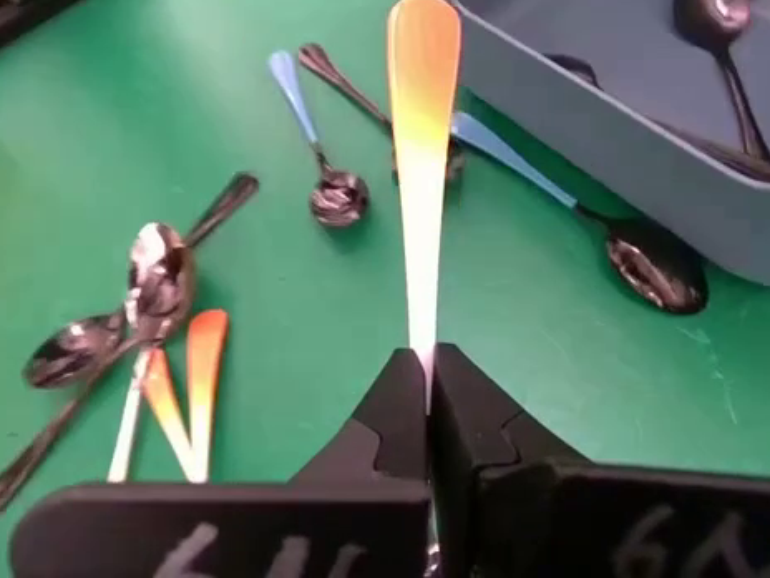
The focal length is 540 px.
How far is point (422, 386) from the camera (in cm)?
8.7
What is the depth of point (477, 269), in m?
0.286
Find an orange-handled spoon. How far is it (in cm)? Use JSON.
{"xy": [206, 337], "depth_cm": 29.1}
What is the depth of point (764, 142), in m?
0.276
